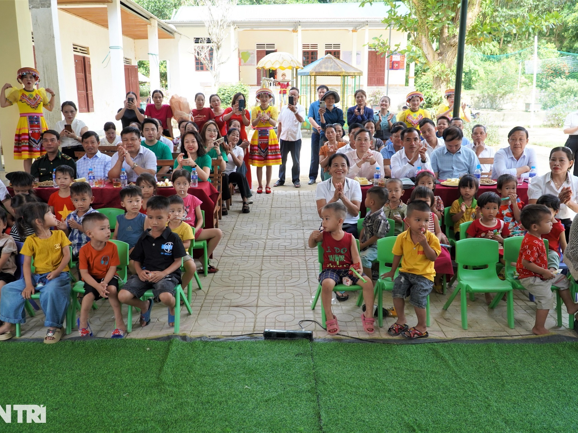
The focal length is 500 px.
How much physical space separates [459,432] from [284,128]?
6853 millimetres

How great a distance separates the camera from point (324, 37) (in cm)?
2303

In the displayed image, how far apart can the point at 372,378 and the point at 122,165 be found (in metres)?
3.61

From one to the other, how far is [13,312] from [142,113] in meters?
5.27

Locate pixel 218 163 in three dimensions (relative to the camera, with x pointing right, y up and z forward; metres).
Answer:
(-0.89, 0.67, 6.33)

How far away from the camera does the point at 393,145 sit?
21.6 feet

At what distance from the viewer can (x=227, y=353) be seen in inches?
134

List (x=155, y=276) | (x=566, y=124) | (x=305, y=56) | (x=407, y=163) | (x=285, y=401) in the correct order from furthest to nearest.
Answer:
1. (x=305, y=56)
2. (x=566, y=124)
3. (x=407, y=163)
4. (x=155, y=276)
5. (x=285, y=401)

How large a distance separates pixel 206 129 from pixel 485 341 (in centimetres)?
436

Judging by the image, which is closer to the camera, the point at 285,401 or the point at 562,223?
the point at 285,401

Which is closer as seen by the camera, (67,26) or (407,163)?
(407,163)

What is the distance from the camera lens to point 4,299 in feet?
11.9

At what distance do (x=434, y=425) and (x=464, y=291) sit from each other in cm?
137

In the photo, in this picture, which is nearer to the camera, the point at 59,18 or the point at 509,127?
the point at 59,18

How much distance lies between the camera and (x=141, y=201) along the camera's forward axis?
432 cm

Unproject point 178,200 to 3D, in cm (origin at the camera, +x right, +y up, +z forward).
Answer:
(-92, 14, 418)

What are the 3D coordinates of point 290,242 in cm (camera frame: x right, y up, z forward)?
(2, -30, 591)

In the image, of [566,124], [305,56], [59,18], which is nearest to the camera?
[566,124]

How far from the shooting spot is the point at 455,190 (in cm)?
507

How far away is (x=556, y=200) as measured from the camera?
4212 millimetres

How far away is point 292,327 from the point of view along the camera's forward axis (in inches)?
150

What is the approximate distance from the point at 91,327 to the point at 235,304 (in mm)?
1142

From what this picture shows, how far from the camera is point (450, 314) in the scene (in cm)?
406
